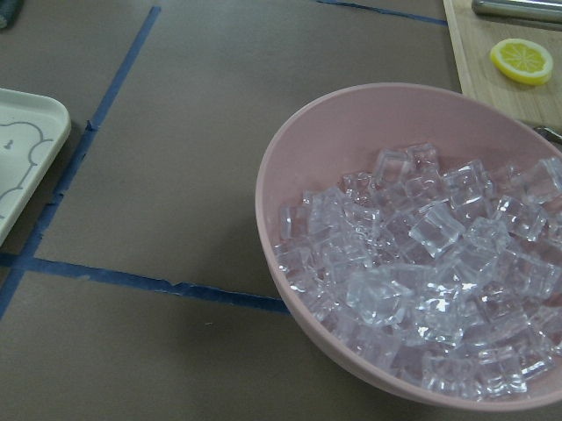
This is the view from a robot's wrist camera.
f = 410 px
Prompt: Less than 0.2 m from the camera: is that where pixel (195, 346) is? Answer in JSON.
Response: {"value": false}

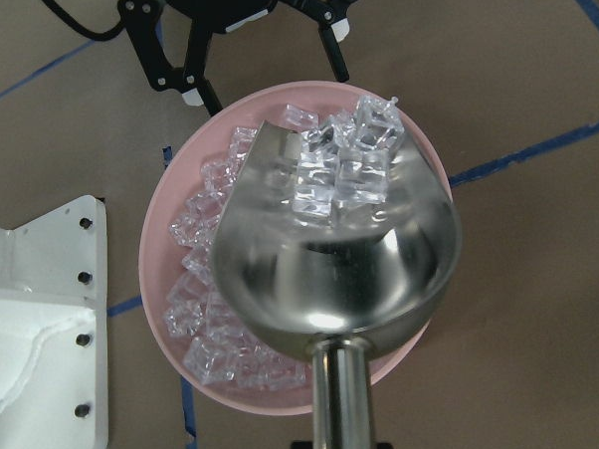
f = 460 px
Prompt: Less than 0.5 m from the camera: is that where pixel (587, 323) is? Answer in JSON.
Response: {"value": true}

